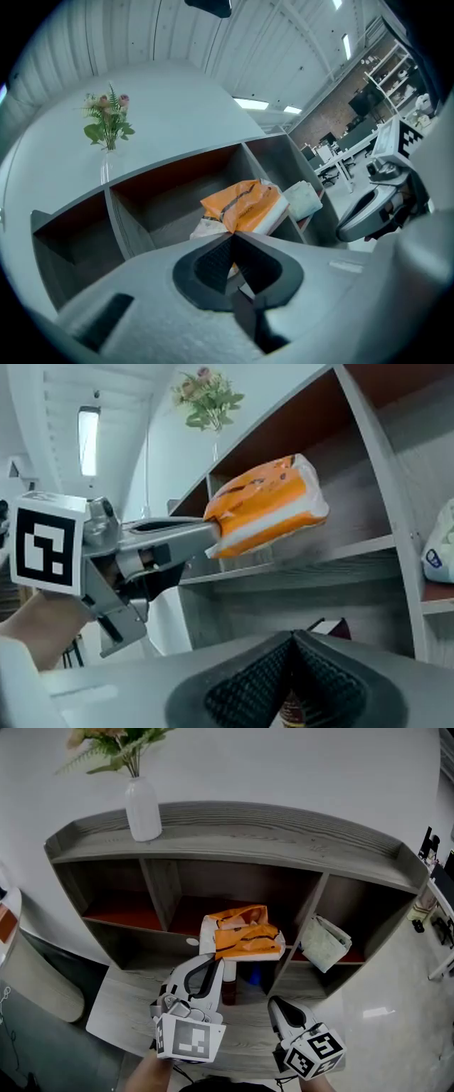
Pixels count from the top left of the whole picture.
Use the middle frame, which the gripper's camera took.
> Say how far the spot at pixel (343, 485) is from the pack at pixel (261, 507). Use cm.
19.9 cm.
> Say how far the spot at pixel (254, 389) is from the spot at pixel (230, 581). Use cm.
54.7 cm.
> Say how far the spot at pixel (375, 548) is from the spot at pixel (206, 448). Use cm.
70.2 cm.
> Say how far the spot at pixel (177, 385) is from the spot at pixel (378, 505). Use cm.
55.8 cm.
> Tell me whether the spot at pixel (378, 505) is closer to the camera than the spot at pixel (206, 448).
Yes.
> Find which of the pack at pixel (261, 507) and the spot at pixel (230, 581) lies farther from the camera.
The spot at pixel (230, 581).
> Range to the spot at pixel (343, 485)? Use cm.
28.3 cm.
